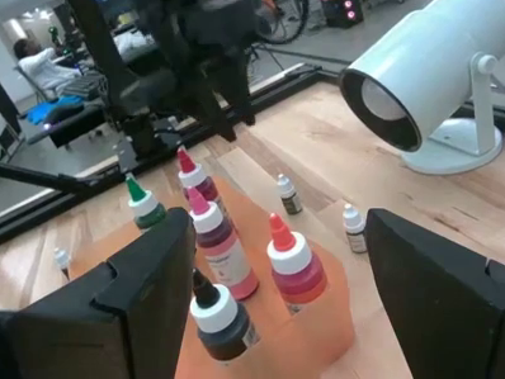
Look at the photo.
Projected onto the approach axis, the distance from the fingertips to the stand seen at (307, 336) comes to 5 inches.
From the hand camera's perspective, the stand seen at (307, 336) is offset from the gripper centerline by 6 inches down.
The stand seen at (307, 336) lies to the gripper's right.
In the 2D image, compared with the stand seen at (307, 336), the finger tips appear higher.
